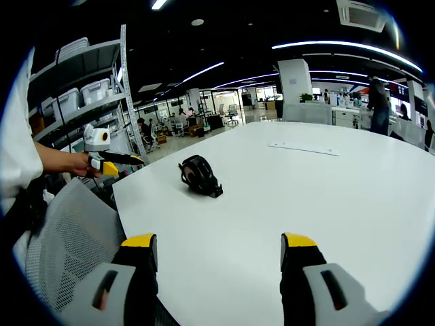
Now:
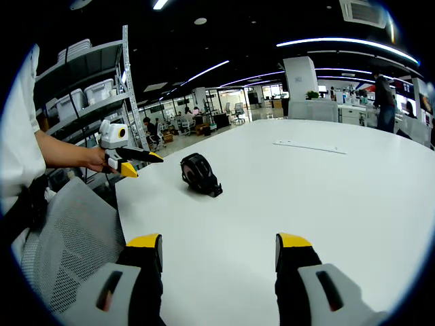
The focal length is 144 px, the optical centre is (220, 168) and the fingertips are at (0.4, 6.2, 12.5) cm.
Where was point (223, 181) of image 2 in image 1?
[223, 182]
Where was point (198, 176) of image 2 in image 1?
[199, 178]
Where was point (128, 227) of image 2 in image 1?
[129, 228]
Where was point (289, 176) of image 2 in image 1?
[286, 177]
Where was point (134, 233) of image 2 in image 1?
[131, 233]
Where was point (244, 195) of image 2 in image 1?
[244, 195]
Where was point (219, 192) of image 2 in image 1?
[219, 193]
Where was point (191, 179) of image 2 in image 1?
[191, 180]
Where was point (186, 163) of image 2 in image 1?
[187, 164]
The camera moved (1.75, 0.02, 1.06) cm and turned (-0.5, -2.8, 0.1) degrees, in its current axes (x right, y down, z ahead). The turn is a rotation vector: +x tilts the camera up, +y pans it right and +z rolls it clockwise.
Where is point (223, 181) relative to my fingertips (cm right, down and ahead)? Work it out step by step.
Same point in image 1: (223, 182)
Lens distortion: small
Without the rotation = (223, 182) rotated by (0.5, 2.8, -0.1) degrees = (230, 181)
Parallax in x = 230 - 223 = 7 px, too small to triangulate
Estimated depth ≈ 36.1 cm
Right of the camera = (x - centre x) × depth / focal length = (223 - 220) × 36.1 / 144 = 0.8 cm
Down from the camera = (y - centre y) × depth / focal length = (181 - 168) × 36.1 / 144 = 3.3 cm
Offset = (right, down, depth) - fingertips = (0.8, 3.3, 36.1) - (0.4, 6.2, 12.5) = (0.4, -2.9, 23.6) cm
Between the fingers? no
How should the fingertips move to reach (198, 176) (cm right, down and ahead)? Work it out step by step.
Same point in image 1: (199, 178)
Lens distortion: small
Without the rotation = (199, 178) rotated by (0.5, 2.8, -0.1) degrees = (206, 177)
Parallax in x = 206 - 198 = 8 px, too small to triangulate
Estimated depth ≈ 31.0 cm
Right of the camera ≈ -4.6 cm
Down from the camera ≈ 1.9 cm
Offset = (right, down, depth) - fingertips = (-4.6, 1.9, 31.0) - (0.4, 6.2, 12.5) = (-5.0, -4.3, 18.5) cm
Between the fingers? no
